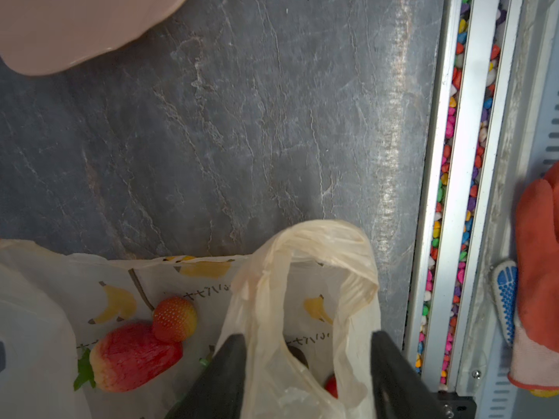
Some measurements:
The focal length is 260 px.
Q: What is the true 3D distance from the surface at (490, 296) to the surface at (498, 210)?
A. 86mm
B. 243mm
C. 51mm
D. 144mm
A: A
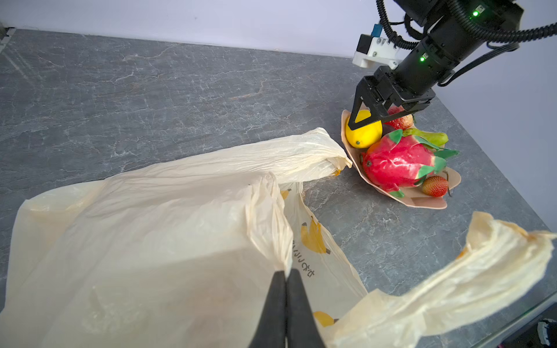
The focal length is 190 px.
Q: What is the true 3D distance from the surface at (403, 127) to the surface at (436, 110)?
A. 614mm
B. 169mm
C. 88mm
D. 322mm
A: D
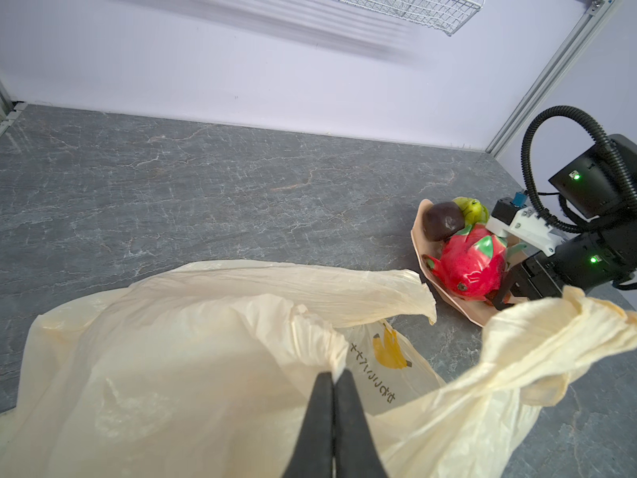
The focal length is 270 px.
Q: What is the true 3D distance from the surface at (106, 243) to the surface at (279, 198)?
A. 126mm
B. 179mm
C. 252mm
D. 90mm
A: C
